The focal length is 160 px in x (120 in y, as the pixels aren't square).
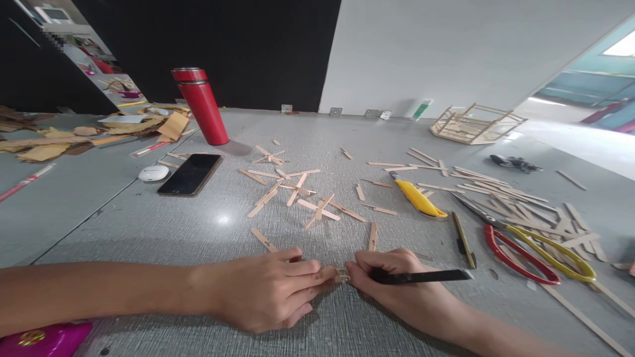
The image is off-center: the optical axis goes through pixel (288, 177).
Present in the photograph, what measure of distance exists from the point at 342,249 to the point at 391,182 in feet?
0.781

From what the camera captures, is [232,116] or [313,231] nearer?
[313,231]

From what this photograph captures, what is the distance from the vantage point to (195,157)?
1.326 feet

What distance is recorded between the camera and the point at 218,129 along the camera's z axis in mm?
451

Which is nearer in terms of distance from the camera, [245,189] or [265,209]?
[265,209]

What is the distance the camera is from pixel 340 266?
0.230 metres

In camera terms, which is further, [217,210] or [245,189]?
[245,189]

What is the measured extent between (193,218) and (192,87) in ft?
1.180

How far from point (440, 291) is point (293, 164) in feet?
1.160

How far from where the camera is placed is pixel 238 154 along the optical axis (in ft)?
1.471

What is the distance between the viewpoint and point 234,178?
1.219ft

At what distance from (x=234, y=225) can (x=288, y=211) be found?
10.0 cm

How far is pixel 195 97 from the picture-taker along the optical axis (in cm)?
36.5

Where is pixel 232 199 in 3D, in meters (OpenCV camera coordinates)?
(-0.113, 0.059, 0.322)

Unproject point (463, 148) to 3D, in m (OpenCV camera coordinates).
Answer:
(0.562, -0.123, 0.516)

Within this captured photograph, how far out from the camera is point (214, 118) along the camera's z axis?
1.381 ft

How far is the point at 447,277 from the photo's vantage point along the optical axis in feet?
0.457

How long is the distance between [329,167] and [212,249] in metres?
0.332

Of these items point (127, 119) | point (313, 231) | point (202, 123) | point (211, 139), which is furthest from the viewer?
point (127, 119)

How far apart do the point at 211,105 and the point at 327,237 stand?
46.3 centimetres

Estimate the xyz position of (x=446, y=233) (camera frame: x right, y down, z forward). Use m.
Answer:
(0.274, 0.130, 0.278)

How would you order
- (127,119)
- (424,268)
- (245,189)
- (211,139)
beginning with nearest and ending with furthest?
(424,268)
(245,189)
(211,139)
(127,119)

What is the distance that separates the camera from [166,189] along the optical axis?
33.0 cm
